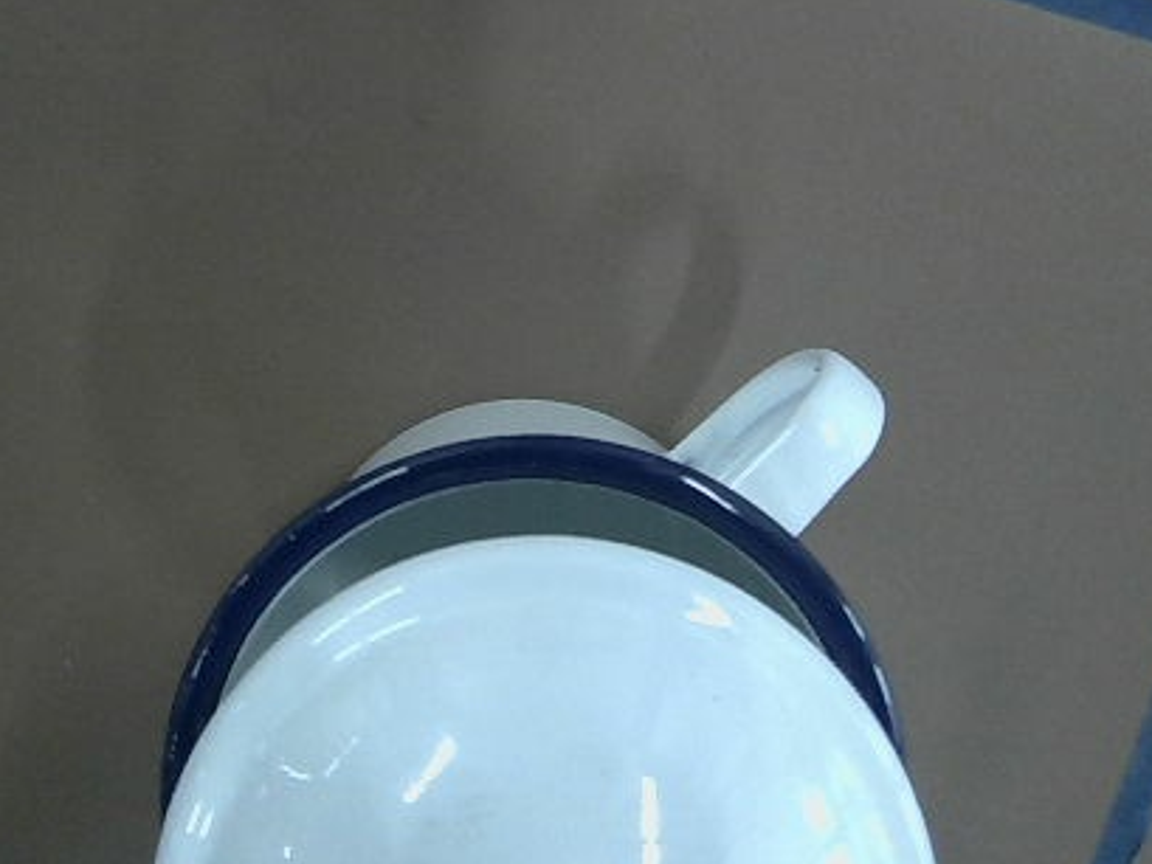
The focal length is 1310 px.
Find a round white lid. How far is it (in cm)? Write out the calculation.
Location: (522, 758)
Edge pixels: (192, 758), (897, 758)
Size in the image = 897 − 192 = 705 px
Physical size ≈ 8.2 cm
Distance = focal length × physical size ÷ size in the image = 1310 × 8.2 ÷ 705 = 15.2 cm
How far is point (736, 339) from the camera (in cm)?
28.3
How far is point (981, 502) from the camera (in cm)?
28.6
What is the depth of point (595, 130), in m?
0.281
